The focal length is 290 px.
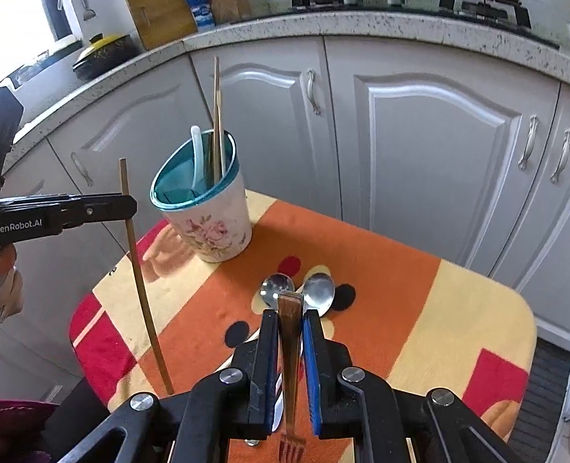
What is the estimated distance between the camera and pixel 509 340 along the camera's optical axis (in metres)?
0.232

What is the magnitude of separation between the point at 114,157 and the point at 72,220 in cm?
64.0

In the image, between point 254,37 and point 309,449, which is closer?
point 309,449

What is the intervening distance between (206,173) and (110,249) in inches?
21.98

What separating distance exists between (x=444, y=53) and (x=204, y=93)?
689 mm

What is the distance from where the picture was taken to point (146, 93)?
0.660m

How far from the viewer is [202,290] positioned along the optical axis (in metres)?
0.363

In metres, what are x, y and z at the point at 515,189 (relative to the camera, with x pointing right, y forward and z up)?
(0.439, 0.419, 0.087)

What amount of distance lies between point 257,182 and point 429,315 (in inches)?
30.57

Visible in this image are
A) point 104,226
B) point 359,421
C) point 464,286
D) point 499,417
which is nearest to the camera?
point 359,421

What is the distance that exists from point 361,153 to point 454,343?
47.6 cm

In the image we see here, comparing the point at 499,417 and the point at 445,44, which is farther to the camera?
the point at 445,44

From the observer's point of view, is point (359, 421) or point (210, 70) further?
point (210, 70)

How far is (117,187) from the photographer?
700 mm

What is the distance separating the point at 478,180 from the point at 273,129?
52.1cm

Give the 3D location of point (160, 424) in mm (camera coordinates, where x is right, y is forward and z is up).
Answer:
(-33, 59, -51)

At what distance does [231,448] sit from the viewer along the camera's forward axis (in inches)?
8.59

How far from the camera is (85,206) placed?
0.524 feet

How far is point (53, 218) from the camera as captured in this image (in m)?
0.127

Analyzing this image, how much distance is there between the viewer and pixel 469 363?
0.758 ft

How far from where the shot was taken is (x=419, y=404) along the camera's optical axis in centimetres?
6.4

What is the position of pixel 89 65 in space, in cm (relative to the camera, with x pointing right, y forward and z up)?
(-67.0, 70.7, 58.5)

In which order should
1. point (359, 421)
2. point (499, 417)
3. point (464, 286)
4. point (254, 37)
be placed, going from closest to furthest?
point (359, 421)
point (499, 417)
point (464, 286)
point (254, 37)
